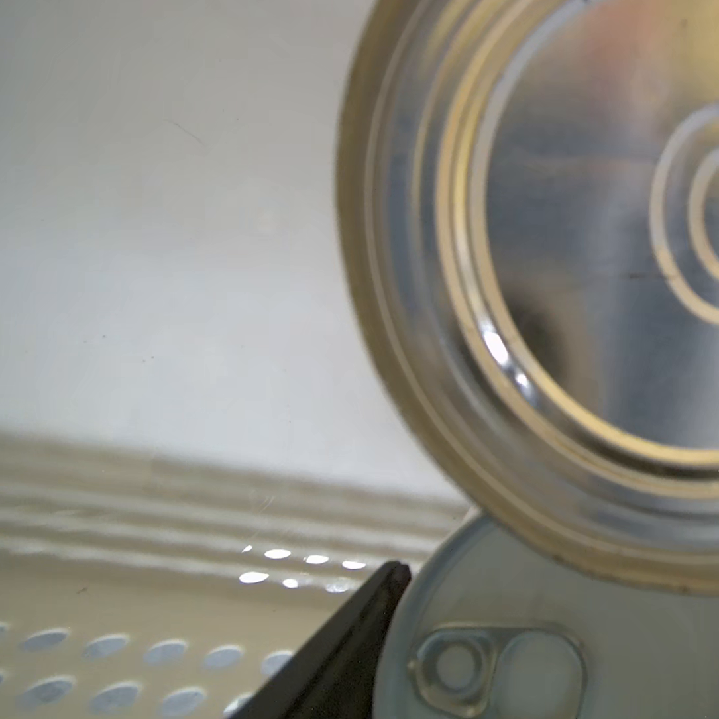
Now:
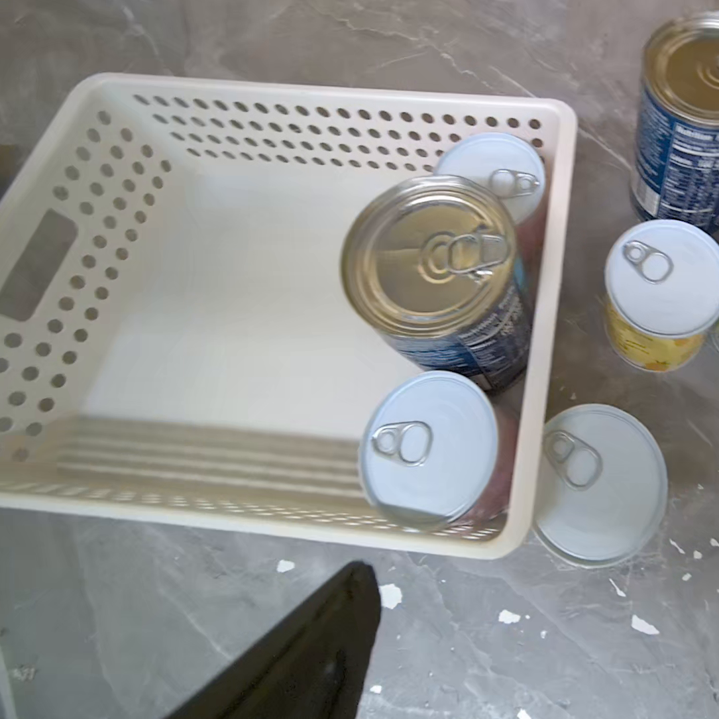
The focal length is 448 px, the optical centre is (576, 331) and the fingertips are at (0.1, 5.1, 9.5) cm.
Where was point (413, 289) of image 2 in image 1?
[636, 344]
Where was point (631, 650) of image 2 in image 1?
out of view
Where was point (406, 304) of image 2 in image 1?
[615, 414]
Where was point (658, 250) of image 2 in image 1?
out of view
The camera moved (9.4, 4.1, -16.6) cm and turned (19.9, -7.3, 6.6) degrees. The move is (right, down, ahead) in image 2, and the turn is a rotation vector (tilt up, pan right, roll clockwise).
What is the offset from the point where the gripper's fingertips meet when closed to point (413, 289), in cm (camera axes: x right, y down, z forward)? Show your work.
Match in image 1: (636, 344)
Lens distortion: small
With the camera's turn undone = (636, 344) rotated by (-19.9, 7.3, -6.6) degrees = (713, 499)
Disparity in x = 713 − 413 = 300 px
Pixels from centre = 713 − 576 = 137 px
Depth = (focal length × move right − pixels from centre × move ahead) ÷ disparity = (448 × 9.4 − 137 × (-16.6)) ÷ 300 = (4211.2 − (-2274.2)) ÷ 300 = 6485.4 ÷ 300 = 21.6 cm
Right of the camera = (x − centre x) × depth ÷ focal length = (413 − 576) × 21.6 ÷ 448 = -7.9 cm
Down from the camera = (y − centre y) × depth ÷ focal length = (289 − 331) × 21.6 ÷ 448 = -2.0 cm
Offset = (right, down, depth) − fingertips = (-7.9, -2.0, 21.6) − (0.1, 5.1, 9.5) = (-8.0, -7.1, 12.1) cm
Is that point where the fingertips would close? no
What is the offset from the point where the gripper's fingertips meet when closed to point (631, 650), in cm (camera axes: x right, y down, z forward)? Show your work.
Match in image 1: out of view, so can't triangulate
Depth ≈ 25.9 cm
Right of the camera ≈ 3.2 cm
Down from the camera ≈ 17.2 cm
Offset = (right, down, depth) − fingertips = (3.2, 17.2, 25.9) − (0.1, 5.1, 9.5) = (3.1, 12.1, 16.4) cm
Is that point where the fingertips would close? no
